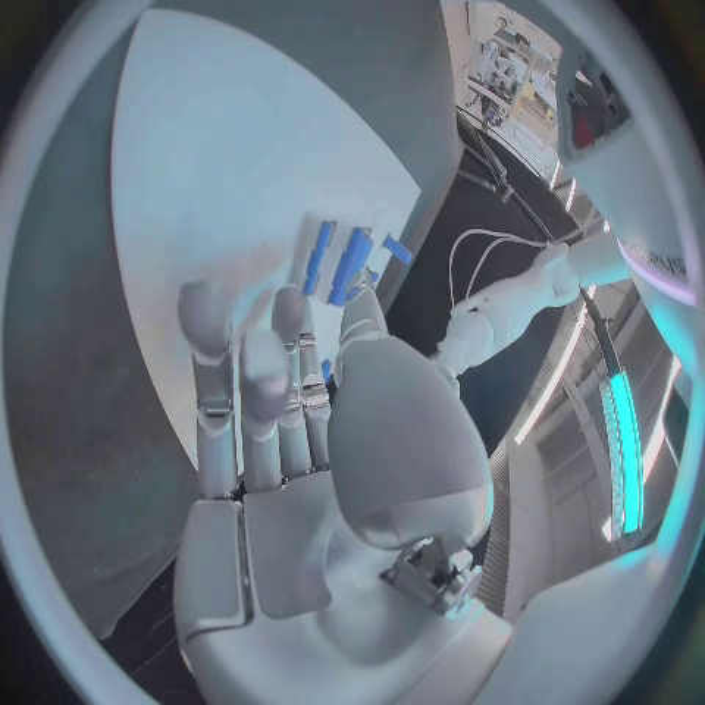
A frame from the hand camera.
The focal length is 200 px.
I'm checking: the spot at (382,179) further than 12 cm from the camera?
yes
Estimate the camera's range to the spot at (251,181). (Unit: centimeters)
The spot at (251,181) sits about 7.6 cm away.
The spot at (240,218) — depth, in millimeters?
Around 82 mm.
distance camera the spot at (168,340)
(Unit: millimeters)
I'd estimate 78 mm.
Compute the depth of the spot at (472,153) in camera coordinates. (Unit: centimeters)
It's roughly 50.9 cm from the lens.
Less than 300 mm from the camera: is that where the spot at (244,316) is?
yes
